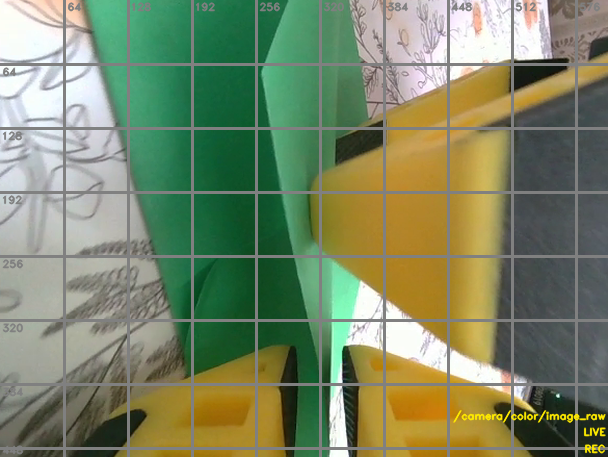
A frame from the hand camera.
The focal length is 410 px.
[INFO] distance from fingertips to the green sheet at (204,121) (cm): 6.1
